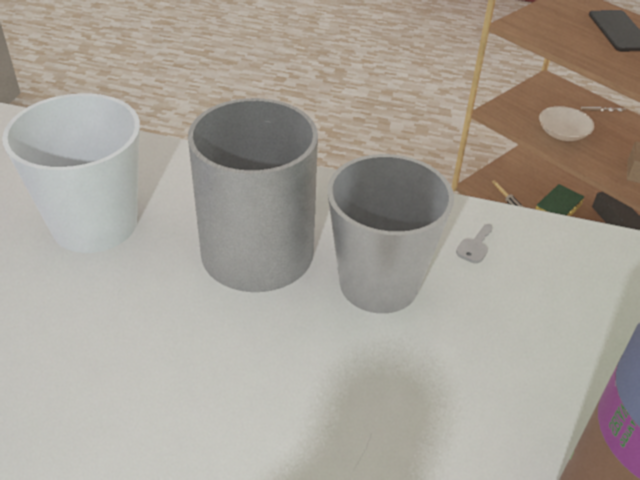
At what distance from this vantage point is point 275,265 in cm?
47.3

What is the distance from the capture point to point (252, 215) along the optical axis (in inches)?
17.31

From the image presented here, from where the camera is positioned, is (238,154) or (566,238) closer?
(238,154)

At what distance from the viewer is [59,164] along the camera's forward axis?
52.0 cm

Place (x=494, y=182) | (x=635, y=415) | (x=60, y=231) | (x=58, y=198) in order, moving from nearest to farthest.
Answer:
(x=635, y=415) → (x=58, y=198) → (x=60, y=231) → (x=494, y=182)

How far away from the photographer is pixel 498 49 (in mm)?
2206

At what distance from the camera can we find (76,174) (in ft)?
1.468

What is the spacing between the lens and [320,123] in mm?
1895

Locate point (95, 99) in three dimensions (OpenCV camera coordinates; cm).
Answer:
(-15.3, -9.6, 50.3)

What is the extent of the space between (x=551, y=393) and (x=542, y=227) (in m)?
0.149

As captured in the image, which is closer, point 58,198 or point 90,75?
point 58,198

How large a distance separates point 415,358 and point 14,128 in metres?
0.295

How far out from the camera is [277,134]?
0.488 m

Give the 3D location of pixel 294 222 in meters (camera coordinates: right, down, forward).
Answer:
(-0.016, -0.011, 0.457)

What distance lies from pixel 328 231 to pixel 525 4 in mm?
2156

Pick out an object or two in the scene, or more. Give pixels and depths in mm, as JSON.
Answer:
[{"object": "key", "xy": [474, 246], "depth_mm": 520}, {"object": "cup", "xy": [386, 204], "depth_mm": 486}]

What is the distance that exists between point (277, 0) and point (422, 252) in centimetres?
212.1

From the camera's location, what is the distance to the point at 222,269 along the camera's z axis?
479 millimetres
